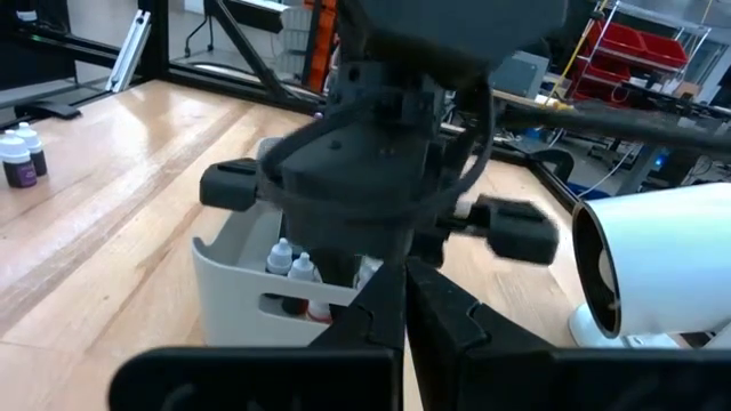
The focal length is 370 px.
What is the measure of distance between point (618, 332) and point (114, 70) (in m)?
0.717

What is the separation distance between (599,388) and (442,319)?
34mm

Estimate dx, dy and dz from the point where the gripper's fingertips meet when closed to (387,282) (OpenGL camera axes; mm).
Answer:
(-6, 1, 22)

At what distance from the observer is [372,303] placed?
0.076m

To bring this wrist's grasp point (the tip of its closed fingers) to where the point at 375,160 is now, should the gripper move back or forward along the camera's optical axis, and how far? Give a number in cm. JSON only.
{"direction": "forward", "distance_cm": 3.0}

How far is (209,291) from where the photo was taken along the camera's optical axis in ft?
0.629

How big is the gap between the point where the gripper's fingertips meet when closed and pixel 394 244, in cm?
2.7

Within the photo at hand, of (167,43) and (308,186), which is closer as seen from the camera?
(308,186)

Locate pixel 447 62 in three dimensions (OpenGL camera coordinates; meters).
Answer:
(0.023, 0.042, -0.106)

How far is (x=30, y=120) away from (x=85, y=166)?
5.50 inches

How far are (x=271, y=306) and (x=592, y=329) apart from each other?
0.278 meters

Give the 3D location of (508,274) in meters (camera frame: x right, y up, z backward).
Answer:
(0.148, -0.070, -0.389)

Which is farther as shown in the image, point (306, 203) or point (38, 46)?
point (38, 46)

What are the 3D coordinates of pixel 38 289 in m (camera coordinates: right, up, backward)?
(-0.215, -0.053, -0.242)

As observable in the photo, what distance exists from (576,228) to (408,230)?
0.263 metres

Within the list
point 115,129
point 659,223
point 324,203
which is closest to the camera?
point 324,203

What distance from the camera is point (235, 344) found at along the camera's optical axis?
206 millimetres

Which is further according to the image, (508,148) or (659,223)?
(508,148)

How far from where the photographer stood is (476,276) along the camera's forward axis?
37.2 cm

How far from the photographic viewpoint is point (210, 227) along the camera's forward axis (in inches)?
13.40

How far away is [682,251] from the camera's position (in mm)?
242

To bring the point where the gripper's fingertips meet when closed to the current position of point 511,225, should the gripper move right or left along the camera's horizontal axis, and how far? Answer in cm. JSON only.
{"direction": "right", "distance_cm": 5.8}

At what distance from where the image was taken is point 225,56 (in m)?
3.276

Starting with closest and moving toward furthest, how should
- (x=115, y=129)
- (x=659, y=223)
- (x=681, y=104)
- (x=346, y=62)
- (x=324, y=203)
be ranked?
(x=324, y=203) < (x=346, y=62) < (x=659, y=223) < (x=115, y=129) < (x=681, y=104)

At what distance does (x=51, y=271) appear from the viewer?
10.08 inches

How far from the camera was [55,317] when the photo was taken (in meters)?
0.227

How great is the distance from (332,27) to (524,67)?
3.872 ft
